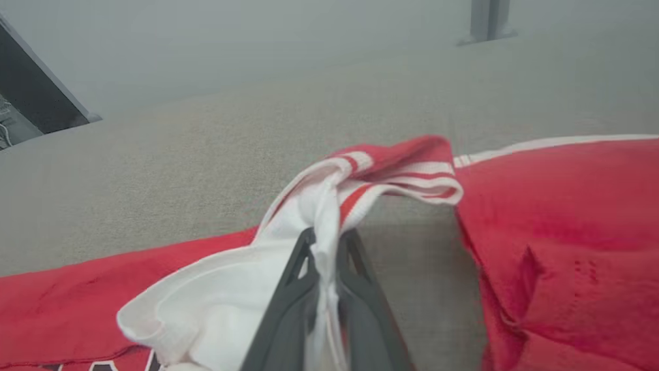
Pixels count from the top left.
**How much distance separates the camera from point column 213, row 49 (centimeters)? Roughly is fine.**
69 centimeters

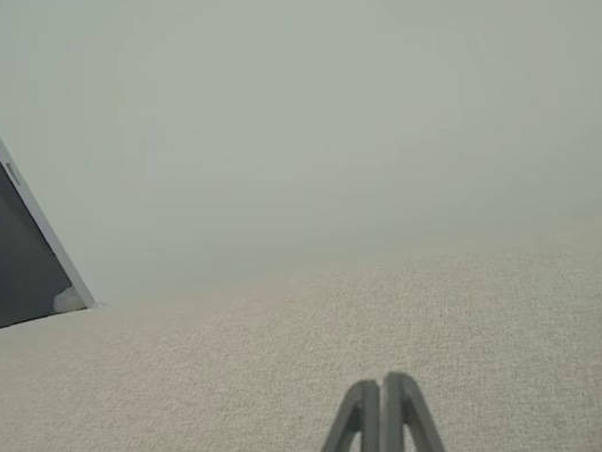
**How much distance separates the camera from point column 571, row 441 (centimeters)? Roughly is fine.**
22 centimeters

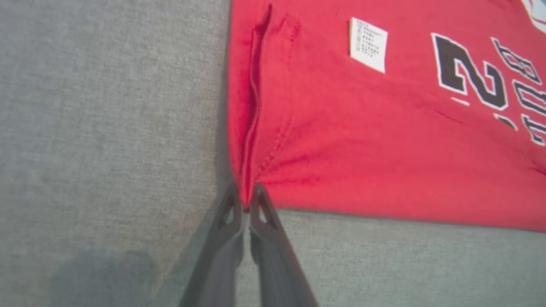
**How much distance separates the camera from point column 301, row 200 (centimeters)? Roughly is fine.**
12 centimeters

